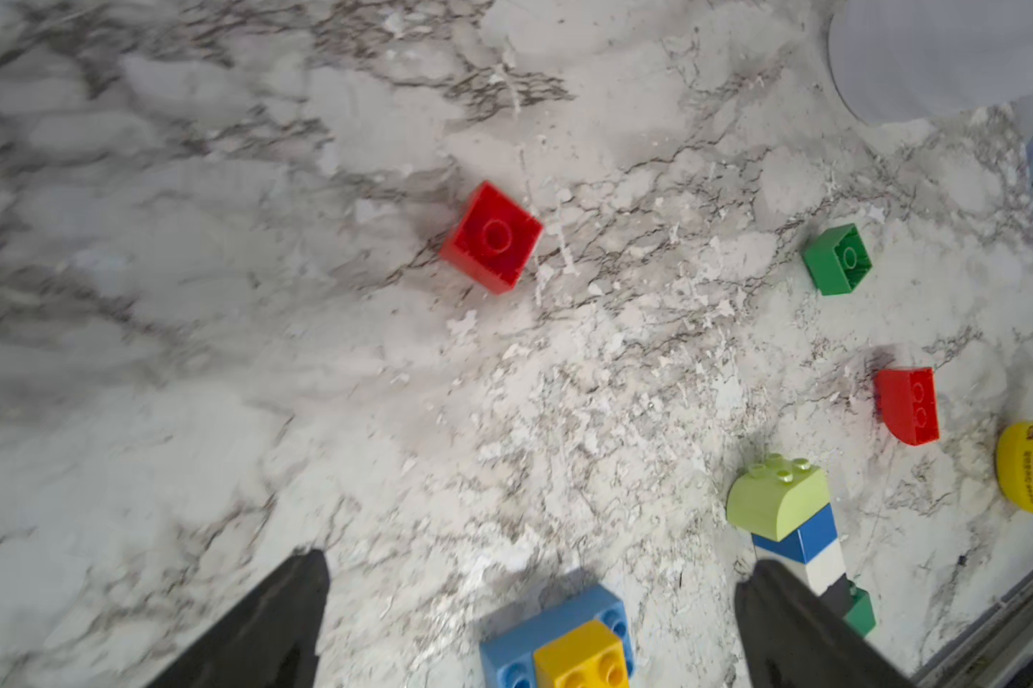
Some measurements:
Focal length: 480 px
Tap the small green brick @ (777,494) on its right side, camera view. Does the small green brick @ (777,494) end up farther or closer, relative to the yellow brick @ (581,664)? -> Closer
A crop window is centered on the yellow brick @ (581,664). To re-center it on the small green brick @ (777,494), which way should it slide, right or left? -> Right
